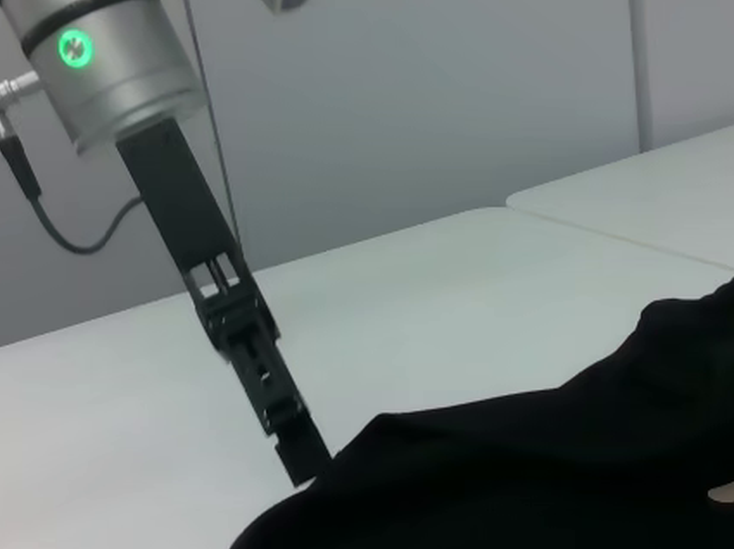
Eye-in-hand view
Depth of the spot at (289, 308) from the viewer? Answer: It's roughly 73.8 centimetres from the lens.
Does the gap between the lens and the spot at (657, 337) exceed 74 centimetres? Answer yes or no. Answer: No
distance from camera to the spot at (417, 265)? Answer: It's roughly 77.9 centimetres from the lens.
